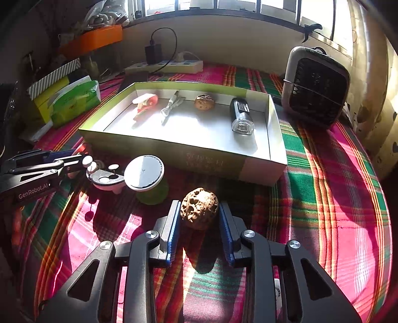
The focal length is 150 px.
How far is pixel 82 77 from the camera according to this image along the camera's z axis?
388mm

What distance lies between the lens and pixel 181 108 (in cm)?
23.1

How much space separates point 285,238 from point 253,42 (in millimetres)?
541

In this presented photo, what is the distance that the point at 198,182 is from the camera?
0.479 feet

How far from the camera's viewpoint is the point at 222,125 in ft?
0.657

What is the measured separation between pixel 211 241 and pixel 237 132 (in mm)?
134

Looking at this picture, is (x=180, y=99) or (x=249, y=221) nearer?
(x=249, y=221)

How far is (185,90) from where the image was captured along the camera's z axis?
0.234 meters

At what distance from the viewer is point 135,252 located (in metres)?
0.063

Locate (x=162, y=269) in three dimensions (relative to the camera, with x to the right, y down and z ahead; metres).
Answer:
(-0.027, 0.079, 0.097)

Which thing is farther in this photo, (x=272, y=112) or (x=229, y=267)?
(x=272, y=112)

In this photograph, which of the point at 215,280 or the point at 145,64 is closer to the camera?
the point at 215,280

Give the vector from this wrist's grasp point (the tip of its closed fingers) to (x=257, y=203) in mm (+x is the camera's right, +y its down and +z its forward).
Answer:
(54, -2, 2)

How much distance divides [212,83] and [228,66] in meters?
0.196

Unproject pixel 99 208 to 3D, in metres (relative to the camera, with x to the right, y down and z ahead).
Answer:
(-0.099, 0.043, 0.128)

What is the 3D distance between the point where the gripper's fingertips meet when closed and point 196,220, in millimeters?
26

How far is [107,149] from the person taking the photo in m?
0.167

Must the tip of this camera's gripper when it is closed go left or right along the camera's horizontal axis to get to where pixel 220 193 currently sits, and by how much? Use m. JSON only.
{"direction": "right", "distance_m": 0.019}

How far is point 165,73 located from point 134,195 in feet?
1.243

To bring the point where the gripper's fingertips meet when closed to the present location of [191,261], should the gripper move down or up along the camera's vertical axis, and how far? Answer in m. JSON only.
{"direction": "down", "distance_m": 0.036}

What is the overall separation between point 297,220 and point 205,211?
0.092 metres

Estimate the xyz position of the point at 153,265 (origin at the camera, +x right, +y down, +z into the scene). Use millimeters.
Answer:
(-23, 51, 64)

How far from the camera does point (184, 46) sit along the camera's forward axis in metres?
0.421

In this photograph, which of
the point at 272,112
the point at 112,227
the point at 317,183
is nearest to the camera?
the point at 112,227

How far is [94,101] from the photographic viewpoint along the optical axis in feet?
0.851

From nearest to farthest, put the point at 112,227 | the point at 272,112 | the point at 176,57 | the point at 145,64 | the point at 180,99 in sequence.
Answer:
1. the point at 112,227
2. the point at 272,112
3. the point at 180,99
4. the point at 176,57
5. the point at 145,64

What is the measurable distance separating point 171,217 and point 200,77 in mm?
358
